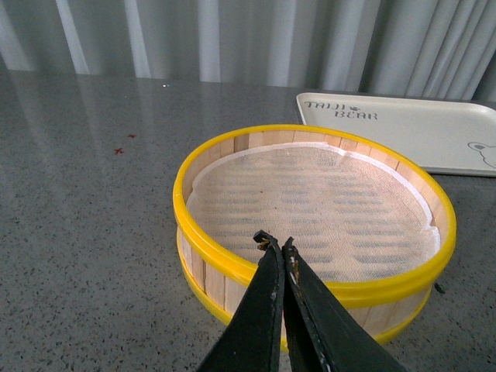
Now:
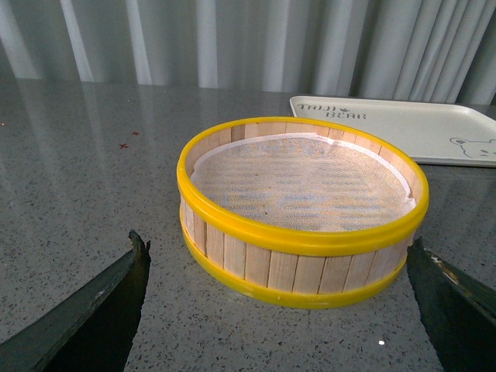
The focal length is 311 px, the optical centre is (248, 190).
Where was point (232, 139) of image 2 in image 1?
[234, 150]
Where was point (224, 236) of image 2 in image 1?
[225, 279]
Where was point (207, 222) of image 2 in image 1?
[206, 261]
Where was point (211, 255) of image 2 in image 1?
[211, 293]
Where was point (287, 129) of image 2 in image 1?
[295, 137]
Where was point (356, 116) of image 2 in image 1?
[366, 116]
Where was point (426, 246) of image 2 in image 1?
[447, 277]
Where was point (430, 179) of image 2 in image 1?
[448, 192]
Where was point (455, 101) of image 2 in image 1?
[472, 98]
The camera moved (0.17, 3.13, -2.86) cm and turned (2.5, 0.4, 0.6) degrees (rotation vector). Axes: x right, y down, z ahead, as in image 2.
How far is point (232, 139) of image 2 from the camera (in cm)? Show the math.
Match in image 1: (234, 150)
Lens distortion: small
With the camera's turn undone = (234, 150) rotated by (-2.5, -0.4, -0.6) degrees = (232, 164)
Shift in y = 164 - 139 = 25 px
Pixels from centre = 164 - 190 = -26 px
Depth = (focal length * move down - pixels from centre * move ahead) / shift = (311 * 3.13 - (-26) * (-2.86)) / 25 = (973.43 - 74.36) / 25 = 899.07 / 25 = 36.0 cm
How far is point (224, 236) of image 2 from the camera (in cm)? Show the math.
Match in image 1: (225, 279)
Lens distortion: small
With the camera's turn undone = (225, 279) rotated by (-2.5, -0.4, -0.6) degrees = (224, 294)
Shift in y = 294 - 236 = 58 px
Pixels from centre = 294 - 190 = 104 px
Depth = (focal length * move down - pixels from centre * move ahead) / shift = (311 * 3.13 - 104 * (-2.86)) / 58 = (973.43 - (-297.44)) / 58 = 1270.87 / 58 = 21.9 cm
